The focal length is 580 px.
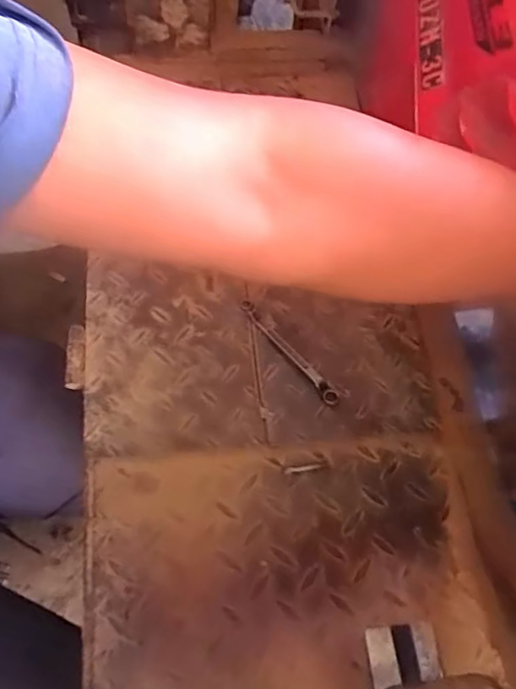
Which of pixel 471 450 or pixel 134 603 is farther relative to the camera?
pixel 471 450

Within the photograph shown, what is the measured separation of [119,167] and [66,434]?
43.3 centimetres

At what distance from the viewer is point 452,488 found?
1.814 ft

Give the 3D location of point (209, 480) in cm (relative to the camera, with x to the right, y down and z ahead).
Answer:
(-4.5, 12.5, 52.8)

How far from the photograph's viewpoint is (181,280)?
2.021 feet

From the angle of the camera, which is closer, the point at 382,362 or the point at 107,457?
the point at 107,457

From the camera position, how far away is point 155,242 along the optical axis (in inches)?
10.17

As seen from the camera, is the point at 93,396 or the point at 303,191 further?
the point at 93,396

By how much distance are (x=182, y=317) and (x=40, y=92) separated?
1.247ft

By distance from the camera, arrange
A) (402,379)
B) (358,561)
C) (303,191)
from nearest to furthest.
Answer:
(303,191), (358,561), (402,379)

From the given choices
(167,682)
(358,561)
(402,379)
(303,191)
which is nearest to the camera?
(303,191)

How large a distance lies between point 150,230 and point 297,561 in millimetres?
360

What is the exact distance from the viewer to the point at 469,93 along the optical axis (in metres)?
0.510

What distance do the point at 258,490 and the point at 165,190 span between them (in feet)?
1.149

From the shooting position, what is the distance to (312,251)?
28.7 centimetres

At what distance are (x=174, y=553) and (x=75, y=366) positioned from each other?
0.660ft

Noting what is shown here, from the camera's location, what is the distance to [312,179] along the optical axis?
0.274m

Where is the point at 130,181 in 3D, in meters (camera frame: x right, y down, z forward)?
(-0.053, -0.068, 0.242)

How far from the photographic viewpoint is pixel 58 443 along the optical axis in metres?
0.607

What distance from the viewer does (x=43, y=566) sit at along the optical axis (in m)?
0.820

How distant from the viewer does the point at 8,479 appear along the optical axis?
23.79 inches

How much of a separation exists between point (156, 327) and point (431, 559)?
34.5 cm

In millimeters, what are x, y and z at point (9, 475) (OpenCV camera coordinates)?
(-261, 138, 604)
